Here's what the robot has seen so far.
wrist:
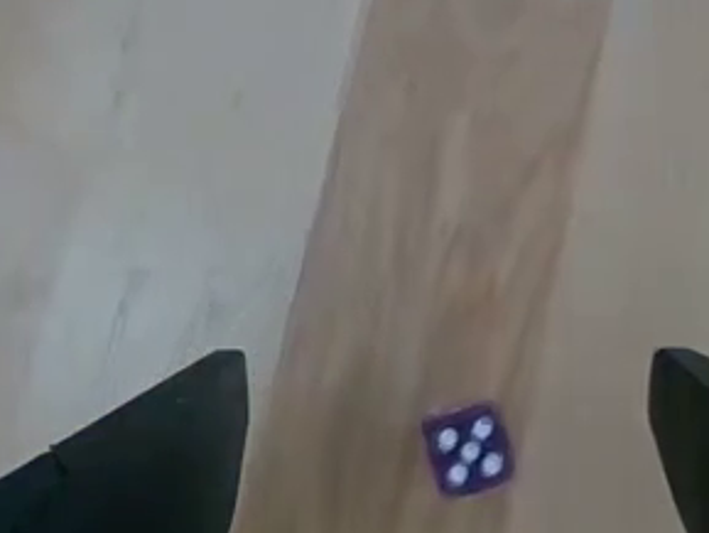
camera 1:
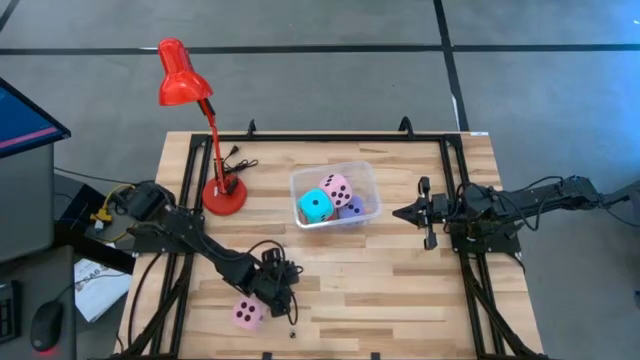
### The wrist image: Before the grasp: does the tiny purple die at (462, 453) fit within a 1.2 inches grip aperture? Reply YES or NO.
YES

